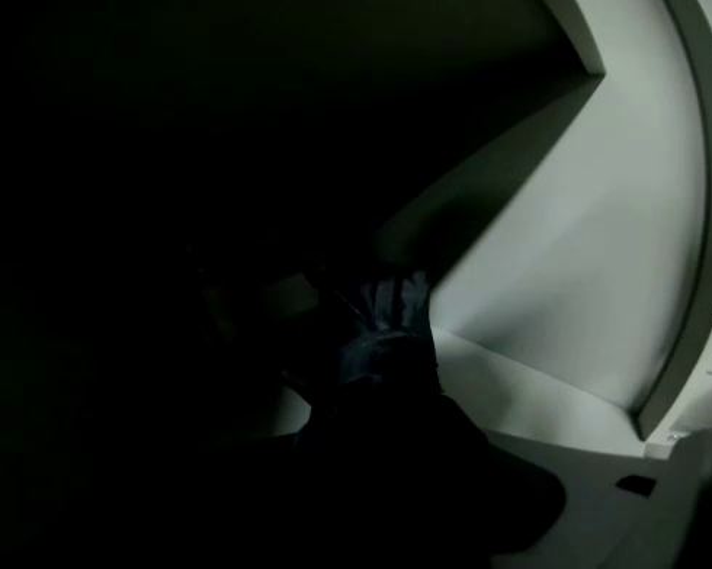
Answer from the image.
What distance is the spot at x=544, y=211 from the camera at?
[A] 104 mm
[B] 24 mm
[C] 50 mm
[D] 12 mm
-> A
What depth would a depth sensor at the camera report for the spot at x=522, y=317?
[A] 135 mm
[B] 209 mm
[C] 324 mm
[D] 87 mm
-> A
How far do you reckon the spot at x=547, y=166 is from the spot at x=499, y=277?
[A] 181 mm
[B] 39 mm
[C] 393 mm
[D] 84 mm
-> D
From this vantage point, how far off is the spot at x=499, y=277?
[A] 38 mm
[B] 146 mm
[C] 75 mm
[D] 20 mm
-> B
Which of the spot at x=547, y=166 and the spot at x=507, y=328 is the camera farther from?
[A] the spot at x=547, y=166
[B] the spot at x=507, y=328
-> B
